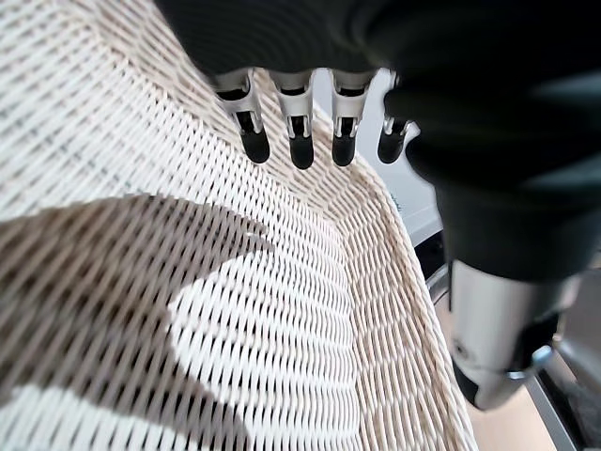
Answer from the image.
point (461, 354) camera distance: 80 mm
point (489, 303) depth: 65 mm
depth to point (87, 434): 91 mm
farther of point (475, 201) and point (345, 190): point (345, 190)
real distance point (475, 201) to point (345, 190): 229 mm
real distance point (23, 138) to point (489, 303): 169 mm
point (87, 434)–point (210, 297) distance: 69 mm
point (210, 297) distance to camera: 149 mm
